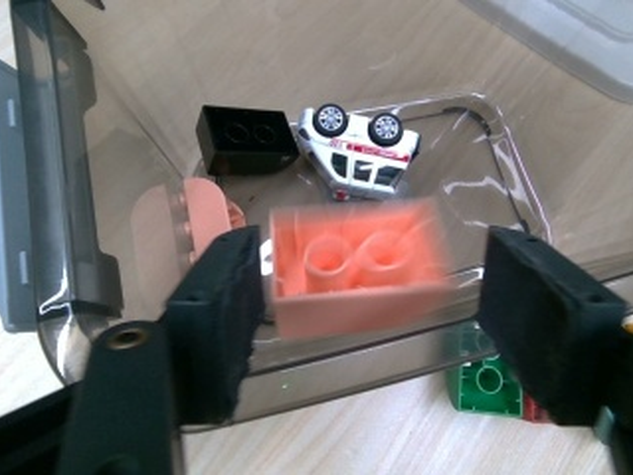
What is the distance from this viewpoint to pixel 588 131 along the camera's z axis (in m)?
0.270

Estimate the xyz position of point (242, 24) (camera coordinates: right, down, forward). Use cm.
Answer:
(-4.9, -14.1, 28.6)

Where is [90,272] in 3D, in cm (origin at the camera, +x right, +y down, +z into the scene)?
(-6.0, 0.9, 11.6)

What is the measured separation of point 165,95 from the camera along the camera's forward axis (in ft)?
0.882

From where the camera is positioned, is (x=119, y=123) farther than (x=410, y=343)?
Yes

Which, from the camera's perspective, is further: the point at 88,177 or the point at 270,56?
the point at 270,56

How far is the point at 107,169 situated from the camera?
0.143 meters

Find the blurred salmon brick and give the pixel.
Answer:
(359, 262)

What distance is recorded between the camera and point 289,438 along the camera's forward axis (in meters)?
0.217

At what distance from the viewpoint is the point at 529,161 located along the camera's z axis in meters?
0.262

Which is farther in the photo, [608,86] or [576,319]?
[608,86]

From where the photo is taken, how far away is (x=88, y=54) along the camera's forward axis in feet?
0.494

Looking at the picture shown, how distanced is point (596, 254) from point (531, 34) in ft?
0.502

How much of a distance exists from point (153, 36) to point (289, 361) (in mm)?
264

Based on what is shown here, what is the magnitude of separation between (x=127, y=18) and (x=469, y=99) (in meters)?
0.229

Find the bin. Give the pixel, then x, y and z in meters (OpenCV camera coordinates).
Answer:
(44,198), at (-0.072, -0.010, 0.117)

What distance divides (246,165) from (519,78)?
0.628 feet

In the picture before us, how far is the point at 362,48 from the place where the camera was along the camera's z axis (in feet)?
0.927

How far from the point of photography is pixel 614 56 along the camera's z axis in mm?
272
